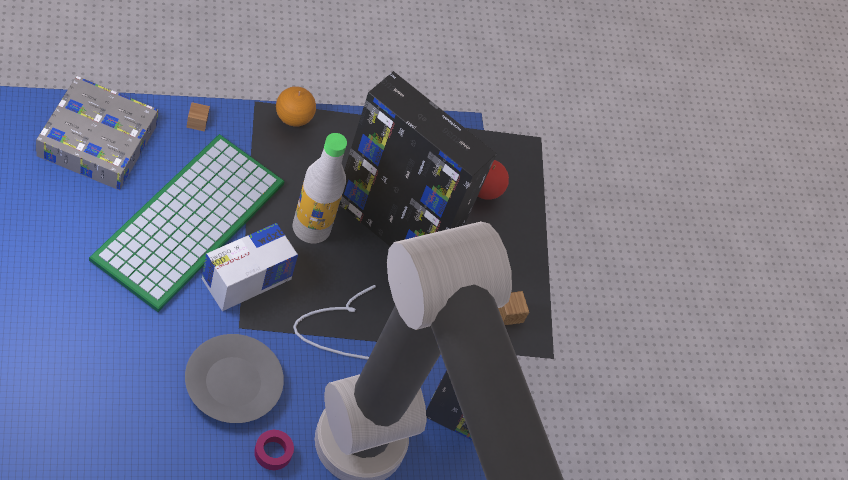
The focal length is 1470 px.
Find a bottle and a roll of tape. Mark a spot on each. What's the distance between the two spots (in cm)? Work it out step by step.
Bottle: pixel (321, 192), depth ~ 213.2 cm
Roll of tape: pixel (269, 460), depth ~ 203.2 cm
Difference in the image plane ~ 38.0 cm
Depth difference = 213.2 - 203.2 = 10.0 cm
Distance = sqrt(difference in the image plane**2 + depth difference**2) = sqrt(38.0**2 + 10.0**2) = 39.3 cm
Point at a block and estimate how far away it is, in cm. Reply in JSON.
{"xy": [198, 116], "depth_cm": 229.2}
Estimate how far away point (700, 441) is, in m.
3.05
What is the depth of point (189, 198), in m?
2.22
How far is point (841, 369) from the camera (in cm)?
321.8
